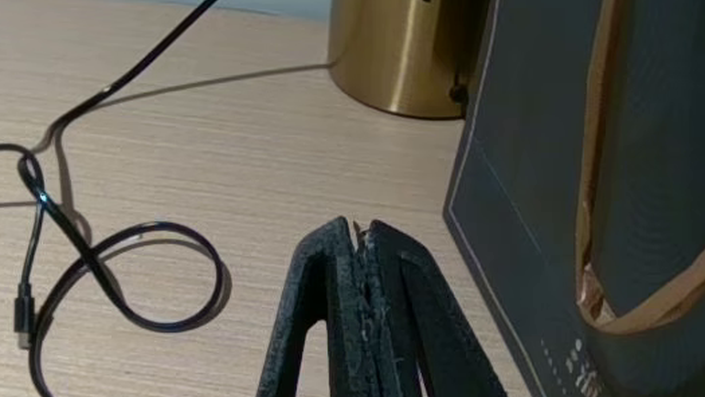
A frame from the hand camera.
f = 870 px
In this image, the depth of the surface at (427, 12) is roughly 19.0 in.
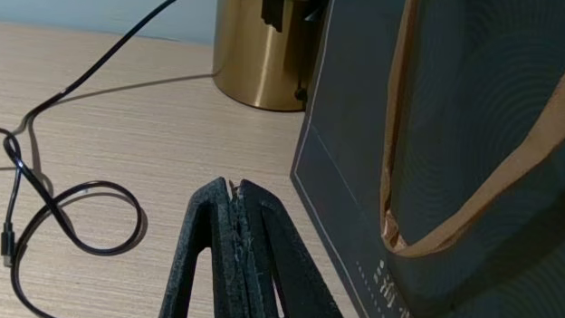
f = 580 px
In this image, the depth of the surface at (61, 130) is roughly 17.8 in.
